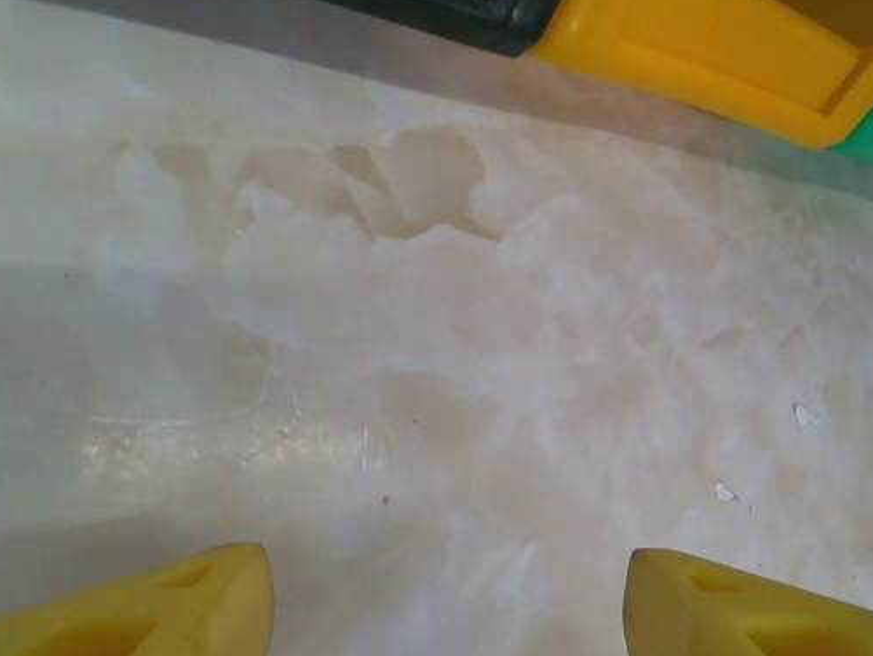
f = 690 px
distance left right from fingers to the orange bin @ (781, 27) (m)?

right by 0.082

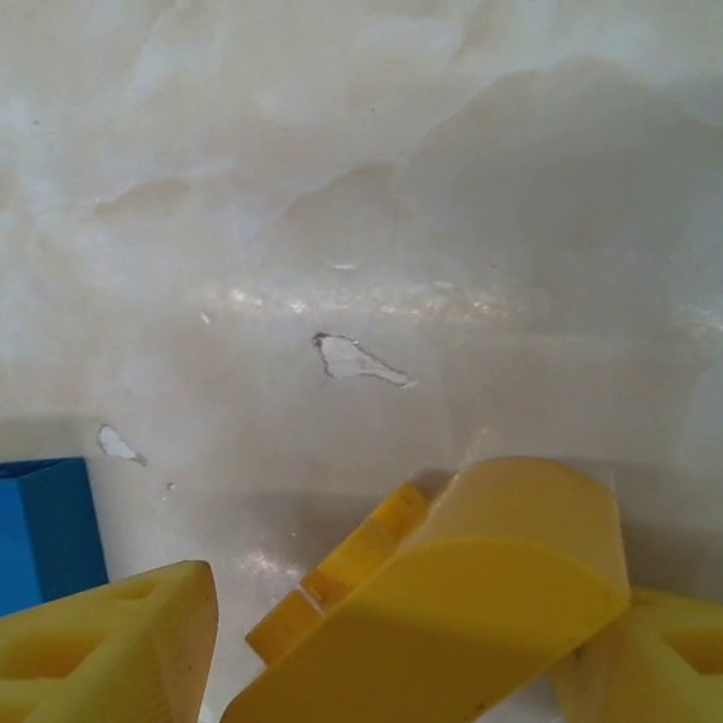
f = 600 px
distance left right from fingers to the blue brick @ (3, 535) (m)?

left by 0.070

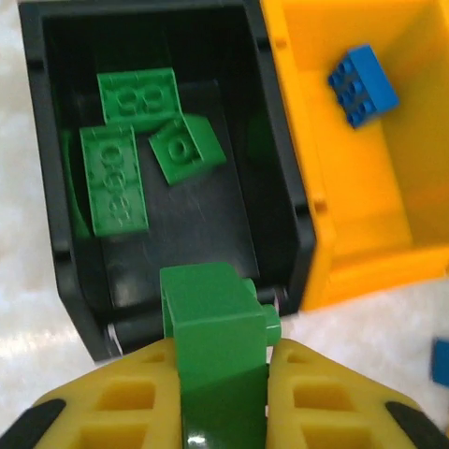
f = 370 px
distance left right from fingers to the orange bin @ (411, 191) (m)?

right by 0.135

